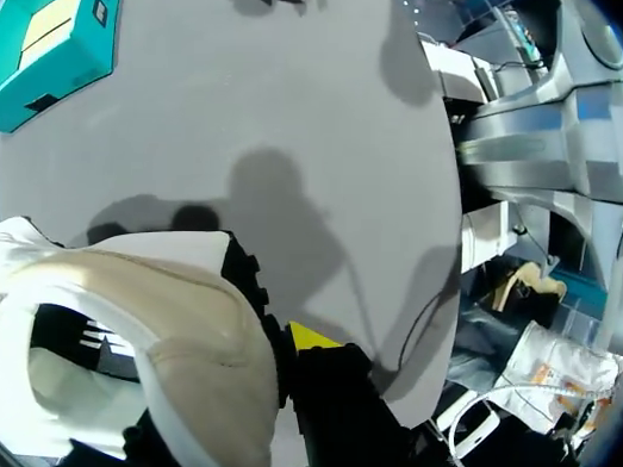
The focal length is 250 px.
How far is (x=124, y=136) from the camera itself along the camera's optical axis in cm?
28.8

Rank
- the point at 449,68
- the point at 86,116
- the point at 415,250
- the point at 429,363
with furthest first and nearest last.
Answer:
the point at 449,68 → the point at 429,363 → the point at 415,250 → the point at 86,116

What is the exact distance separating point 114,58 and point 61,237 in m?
0.331

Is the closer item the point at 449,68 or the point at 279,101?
the point at 279,101

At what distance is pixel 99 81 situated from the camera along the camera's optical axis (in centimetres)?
25.1

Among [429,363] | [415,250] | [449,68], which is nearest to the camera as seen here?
[415,250]

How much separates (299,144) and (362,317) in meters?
0.318

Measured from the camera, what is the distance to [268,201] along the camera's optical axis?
1.200 ft

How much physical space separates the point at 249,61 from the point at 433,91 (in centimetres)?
36.4

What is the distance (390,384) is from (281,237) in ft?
1.450

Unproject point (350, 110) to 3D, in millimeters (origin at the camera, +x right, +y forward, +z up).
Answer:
(70, 378, 201)

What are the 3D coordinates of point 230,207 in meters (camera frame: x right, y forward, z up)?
(-0.117, 0.352, 0.037)

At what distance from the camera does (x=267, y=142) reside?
352mm

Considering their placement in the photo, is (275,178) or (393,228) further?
(393,228)

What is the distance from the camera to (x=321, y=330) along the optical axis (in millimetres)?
424

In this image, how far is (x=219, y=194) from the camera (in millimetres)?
345

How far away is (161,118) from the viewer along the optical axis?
30.1 centimetres

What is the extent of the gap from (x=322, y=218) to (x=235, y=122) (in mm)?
198

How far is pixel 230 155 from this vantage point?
340mm

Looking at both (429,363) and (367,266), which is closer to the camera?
(367,266)

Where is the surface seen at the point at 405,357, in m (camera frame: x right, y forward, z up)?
(0.223, 0.498, -0.280)

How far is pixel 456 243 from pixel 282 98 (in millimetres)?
445

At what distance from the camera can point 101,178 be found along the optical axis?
0.938 feet
